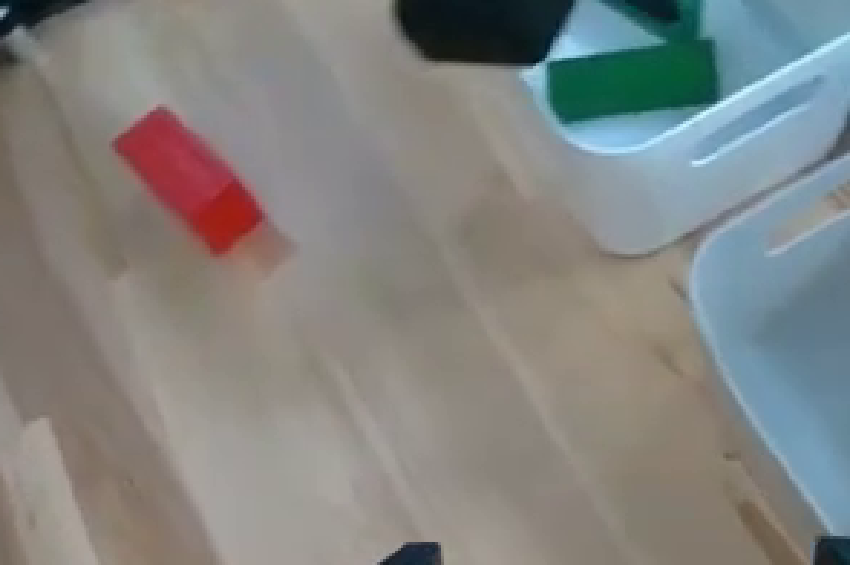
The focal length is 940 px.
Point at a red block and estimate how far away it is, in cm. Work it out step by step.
Pixel: (182, 171)
Edges: (135, 125), (245, 235)
Size in pixels = sqrt((245 - 135)^2 + (235 - 125)^2) = 156 px
Physical size: about 6.8 cm
Depth = focal length * physical size / size in pixels = 940 * 6.8 / 156 = 41.0 cm
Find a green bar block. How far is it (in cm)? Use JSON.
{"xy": [669, 30], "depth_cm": 42.8}
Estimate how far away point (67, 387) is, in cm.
39.9
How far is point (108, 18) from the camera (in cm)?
48.3
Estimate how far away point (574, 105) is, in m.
0.418
